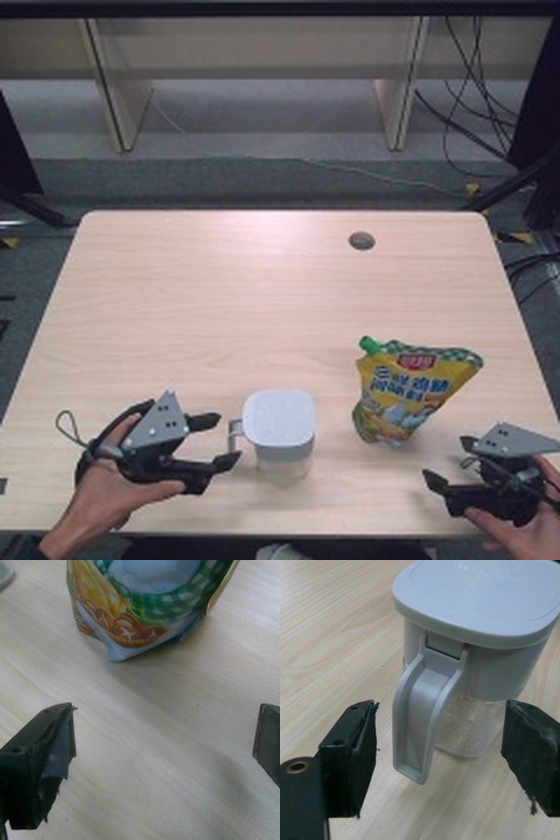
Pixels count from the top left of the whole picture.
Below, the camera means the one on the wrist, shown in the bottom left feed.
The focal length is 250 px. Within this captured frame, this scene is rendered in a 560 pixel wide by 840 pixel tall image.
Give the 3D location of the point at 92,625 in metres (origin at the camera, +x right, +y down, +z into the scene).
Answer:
(-0.026, -0.041, 0.142)

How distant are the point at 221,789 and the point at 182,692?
0.171ft

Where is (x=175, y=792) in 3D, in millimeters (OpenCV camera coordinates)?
(16, 41, 113)

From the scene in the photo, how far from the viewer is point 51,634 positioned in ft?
0.545

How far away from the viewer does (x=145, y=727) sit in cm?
12.9

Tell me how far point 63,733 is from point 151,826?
58 mm

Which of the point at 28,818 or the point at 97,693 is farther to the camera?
the point at 97,693

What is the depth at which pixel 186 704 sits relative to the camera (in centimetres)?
13.4

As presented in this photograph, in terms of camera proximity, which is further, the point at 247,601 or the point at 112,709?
the point at 247,601

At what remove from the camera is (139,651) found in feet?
0.442

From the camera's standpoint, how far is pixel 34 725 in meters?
0.074

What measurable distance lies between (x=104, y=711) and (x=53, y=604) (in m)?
0.096

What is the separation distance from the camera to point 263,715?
90 millimetres

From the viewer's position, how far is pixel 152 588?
0.101m

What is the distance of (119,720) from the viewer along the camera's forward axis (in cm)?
13.2

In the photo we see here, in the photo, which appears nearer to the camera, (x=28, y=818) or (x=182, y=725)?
(x=28, y=818)

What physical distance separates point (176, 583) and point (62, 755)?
0.244 ft
